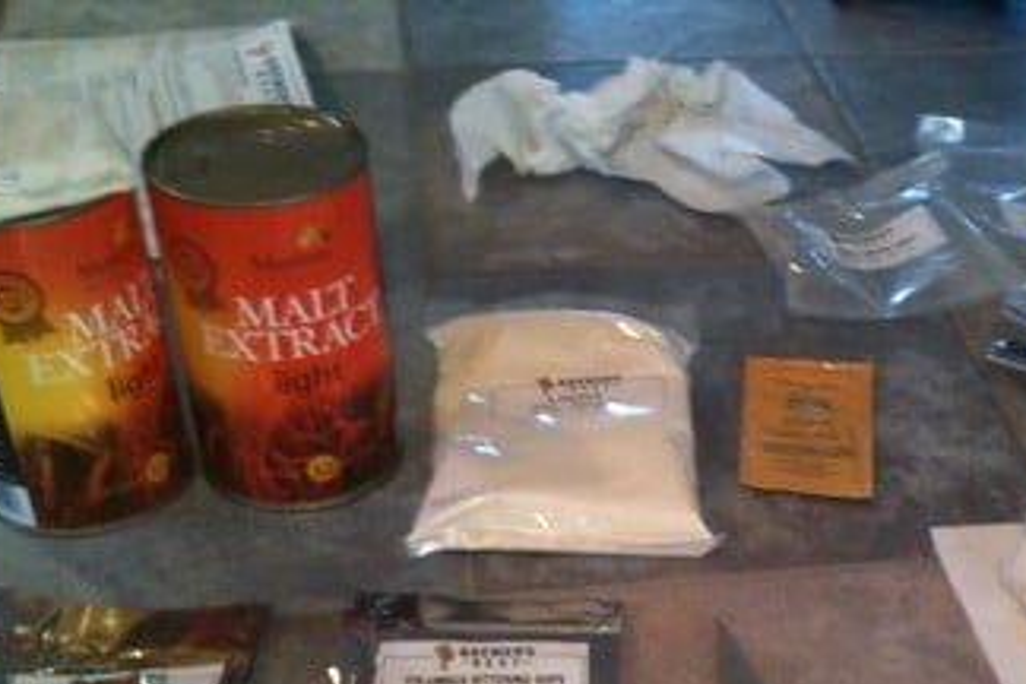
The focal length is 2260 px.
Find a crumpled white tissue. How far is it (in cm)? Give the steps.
Position in the image: (641, 131)
Edge pixels: (451, 118), (850, 156)
Size in the image = √((850 - 451)² + (156 - 118)²) = 401 px
Actual size ≈ 22.0 cm
Depth = focal length · actual size / size in the image = 2260 · 22.0 / 401 = 124.0 cm
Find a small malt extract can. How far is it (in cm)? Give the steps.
Position in the image: (277, 302)
Edge pixels: (242, 109), (315, 505)
Size in the image = √((315 - 242)² + (505 - 109)²) = 403 px
Actual size ≈ 16.3 cm
Depth = focal length · actual size / size in the image = 2260 · 16.3 / 403 = 91.4 cm
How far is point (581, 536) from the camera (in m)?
0.977
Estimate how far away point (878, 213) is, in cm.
120.8
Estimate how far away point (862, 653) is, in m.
0.942
